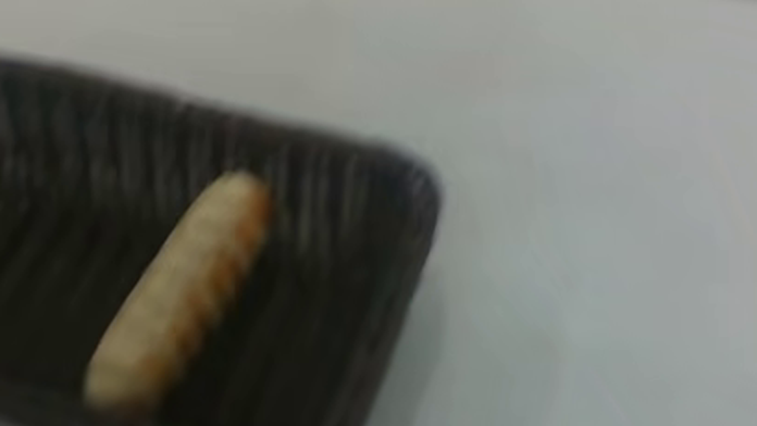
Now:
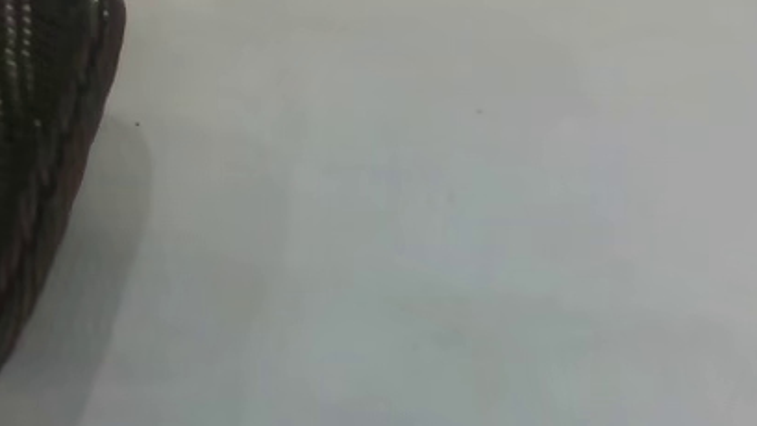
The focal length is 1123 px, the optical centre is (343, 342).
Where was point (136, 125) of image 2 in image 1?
[435, 274]
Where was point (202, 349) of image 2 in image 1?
out of view
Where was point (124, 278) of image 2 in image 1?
[418, 405]
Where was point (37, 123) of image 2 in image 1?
[359, 271]
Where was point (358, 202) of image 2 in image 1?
[623, 354]
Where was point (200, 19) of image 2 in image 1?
[495, 185]
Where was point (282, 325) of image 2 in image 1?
out of view
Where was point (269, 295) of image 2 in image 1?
out of view
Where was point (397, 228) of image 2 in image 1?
[657, 380]
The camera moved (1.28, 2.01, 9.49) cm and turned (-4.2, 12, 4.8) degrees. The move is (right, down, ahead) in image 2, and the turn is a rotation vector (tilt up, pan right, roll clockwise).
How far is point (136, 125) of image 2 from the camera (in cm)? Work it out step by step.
Match in image 1: (435, 274)
Lens distortion: small
Without the rotation = (435, 274) rotated by (4.2, -12, -4.8) degrees = (189, 192)
Disparity in y = 192 − 125 = 67 px
Pixels from centre = 192 − 342 = -150 px
Depth = (focal length × move down − pixels from centre × move ahead) ÷ disparity = (1123 × 2.01 − (-150) × 9.49) ÷ 67 = (2257.23 − (-1423.5)) ÷ 67 = 3680.73 ÷ 67 = 54.9 cm
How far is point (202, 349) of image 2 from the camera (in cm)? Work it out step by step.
Match in image 1: out of view, so can't triangulate
Estimated depth ≈ 48.9 cm
